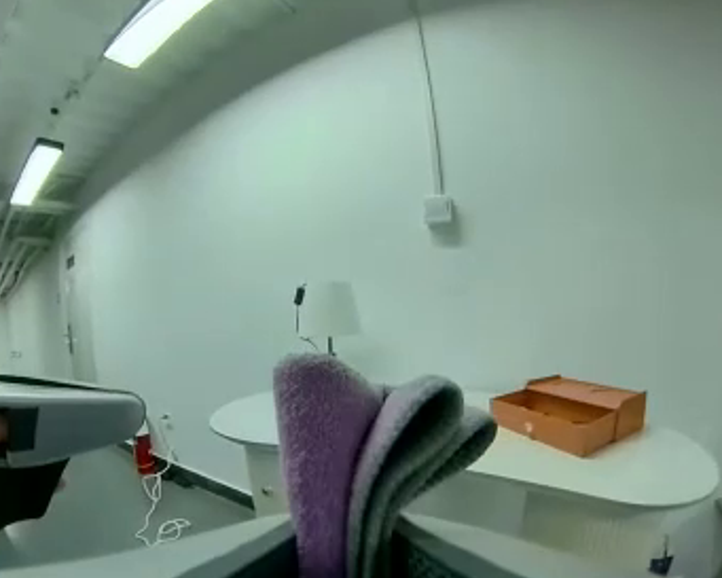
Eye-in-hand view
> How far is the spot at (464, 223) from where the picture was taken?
1030 millimetres
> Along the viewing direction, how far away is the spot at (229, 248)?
1518 millimetres
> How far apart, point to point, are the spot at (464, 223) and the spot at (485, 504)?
892 millimetres
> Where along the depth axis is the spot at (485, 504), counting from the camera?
798 millimetres
